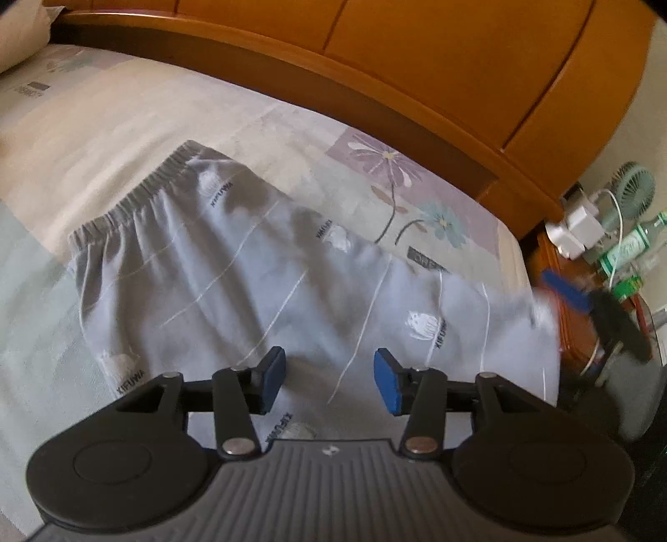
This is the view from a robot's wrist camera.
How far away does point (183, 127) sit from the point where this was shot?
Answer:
about 264 mm
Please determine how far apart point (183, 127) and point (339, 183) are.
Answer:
about 173 mm
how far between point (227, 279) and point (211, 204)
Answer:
about 53 mm
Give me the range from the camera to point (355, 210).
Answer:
about 274 mm
